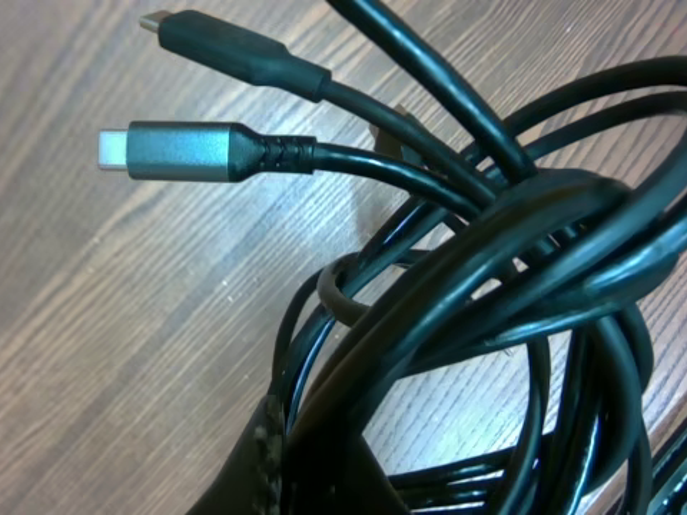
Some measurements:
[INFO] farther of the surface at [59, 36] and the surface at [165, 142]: the surface at [59, 36]
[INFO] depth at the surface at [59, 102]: 12 inches
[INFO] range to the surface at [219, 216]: 12 inches
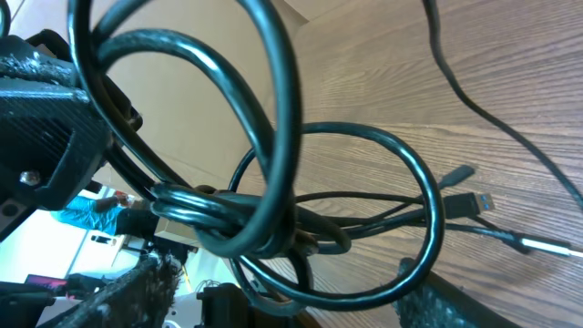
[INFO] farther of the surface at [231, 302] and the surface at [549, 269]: the surface at [231, 302]
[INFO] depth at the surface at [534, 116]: 13 inches
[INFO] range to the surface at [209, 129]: 38 inches
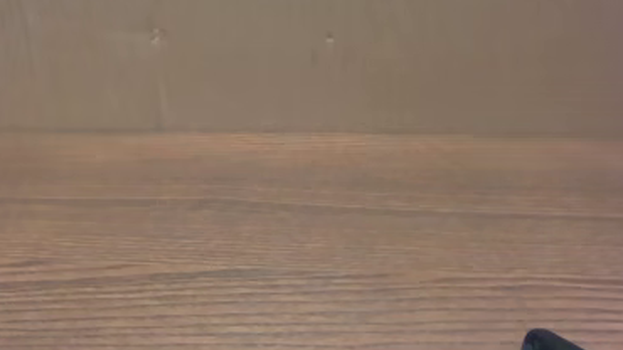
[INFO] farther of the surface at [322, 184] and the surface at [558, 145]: the surface at [558, 145]
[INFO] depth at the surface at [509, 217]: 19 inches
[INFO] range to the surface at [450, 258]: 17 inches
